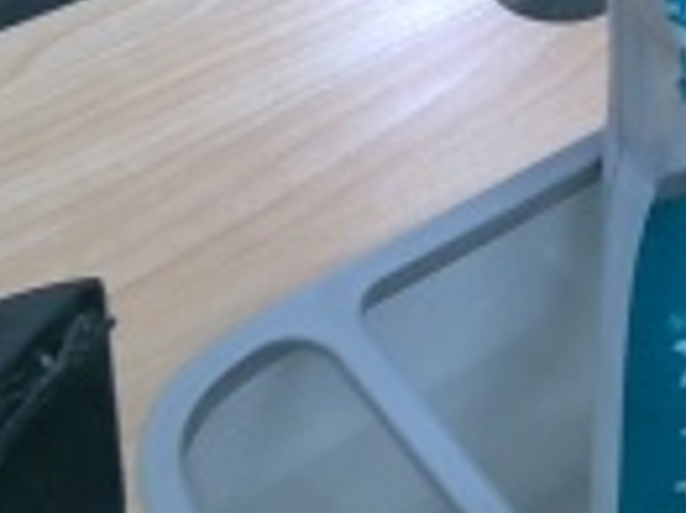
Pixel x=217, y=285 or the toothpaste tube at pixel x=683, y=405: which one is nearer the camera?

The toothpaste tube at pixel x=683, y=405

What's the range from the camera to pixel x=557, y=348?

0.213 metres

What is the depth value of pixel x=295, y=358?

0.170 metres

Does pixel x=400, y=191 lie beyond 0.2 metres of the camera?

Yes

